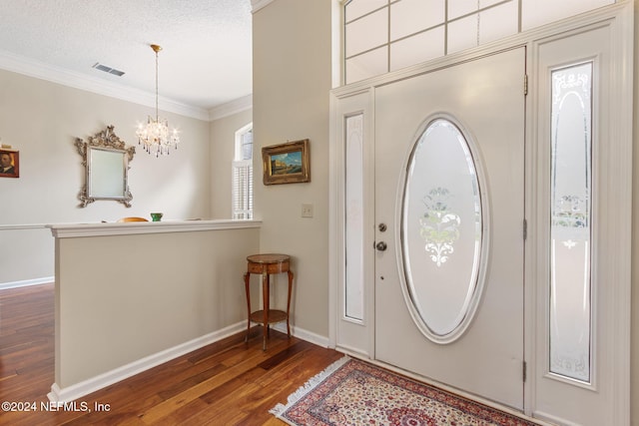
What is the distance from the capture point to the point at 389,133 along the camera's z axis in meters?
2.16

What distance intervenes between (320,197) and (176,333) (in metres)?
1.62

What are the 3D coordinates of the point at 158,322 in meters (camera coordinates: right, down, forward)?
(-1.24, 0.84, 2.29)

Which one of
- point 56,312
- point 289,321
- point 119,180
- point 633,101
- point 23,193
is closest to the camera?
point 633,101

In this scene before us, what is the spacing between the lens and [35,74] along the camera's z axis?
4.37m

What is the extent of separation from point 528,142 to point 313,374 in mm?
2001

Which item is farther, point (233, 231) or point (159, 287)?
point (233, 231)

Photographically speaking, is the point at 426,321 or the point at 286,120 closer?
the point at 426,321

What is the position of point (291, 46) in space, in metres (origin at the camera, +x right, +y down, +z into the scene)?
(-0.26, -1.54, 2.75)

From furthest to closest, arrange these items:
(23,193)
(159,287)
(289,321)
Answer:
1. (23,193)
2. (289,321)
3. (159,287)

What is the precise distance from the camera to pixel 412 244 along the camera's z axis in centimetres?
208

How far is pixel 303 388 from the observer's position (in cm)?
194

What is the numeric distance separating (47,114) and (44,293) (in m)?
2.64

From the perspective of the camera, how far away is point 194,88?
5.36 m

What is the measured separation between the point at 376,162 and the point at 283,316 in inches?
61.2

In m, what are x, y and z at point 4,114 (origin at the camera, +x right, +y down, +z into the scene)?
(-4.36, -1.37, 4.12)

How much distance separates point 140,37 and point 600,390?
527cm

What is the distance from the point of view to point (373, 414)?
1695mm

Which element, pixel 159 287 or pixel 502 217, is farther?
pixel 159 287

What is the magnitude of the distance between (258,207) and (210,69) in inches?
114

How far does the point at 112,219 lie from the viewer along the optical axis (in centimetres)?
520

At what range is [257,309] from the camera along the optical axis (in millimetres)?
3016

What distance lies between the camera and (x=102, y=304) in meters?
2.00
